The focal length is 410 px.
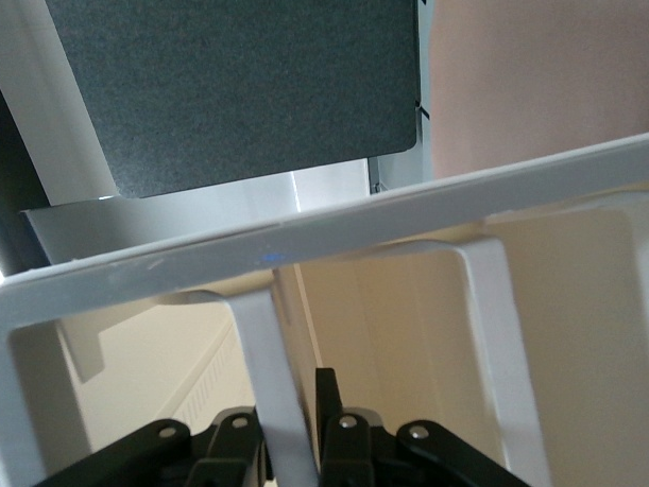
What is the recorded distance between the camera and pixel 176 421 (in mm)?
115

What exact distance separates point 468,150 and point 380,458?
421mm

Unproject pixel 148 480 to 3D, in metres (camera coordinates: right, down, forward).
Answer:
(-0.043, 0.058, 0.100)

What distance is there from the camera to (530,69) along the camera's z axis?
0.332 m

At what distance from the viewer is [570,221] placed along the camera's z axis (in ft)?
0.529

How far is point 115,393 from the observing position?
0.146 meters

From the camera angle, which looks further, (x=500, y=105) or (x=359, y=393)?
(x=500, y=105)

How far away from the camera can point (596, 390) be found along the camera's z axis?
0.564 ft

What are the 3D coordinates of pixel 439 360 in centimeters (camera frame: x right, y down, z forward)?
(5.1, 5.1, 17.9)

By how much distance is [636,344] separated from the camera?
0.489ft

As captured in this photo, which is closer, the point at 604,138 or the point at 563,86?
the point at 604,138

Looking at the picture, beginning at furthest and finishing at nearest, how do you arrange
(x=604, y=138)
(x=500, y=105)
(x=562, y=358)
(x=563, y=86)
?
1. (x=500, y=105)
2. (x=563, y=86)
3. (x=604, y=138)
4. (x=562, y=358)

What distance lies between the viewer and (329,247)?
0.346 ft

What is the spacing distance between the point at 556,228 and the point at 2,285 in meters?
0.188

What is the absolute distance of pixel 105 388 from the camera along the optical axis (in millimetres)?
139

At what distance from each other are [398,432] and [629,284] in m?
0.102

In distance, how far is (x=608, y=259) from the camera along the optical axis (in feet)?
0.500

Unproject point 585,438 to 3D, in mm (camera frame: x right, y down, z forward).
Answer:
(117, 88, 180)

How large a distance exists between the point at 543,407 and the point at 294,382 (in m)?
0.134

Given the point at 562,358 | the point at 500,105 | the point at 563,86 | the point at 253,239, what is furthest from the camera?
the point at 500,105

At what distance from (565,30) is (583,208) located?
220mm

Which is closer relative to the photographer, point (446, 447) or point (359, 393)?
point (446, 447)

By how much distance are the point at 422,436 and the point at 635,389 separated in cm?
10.3
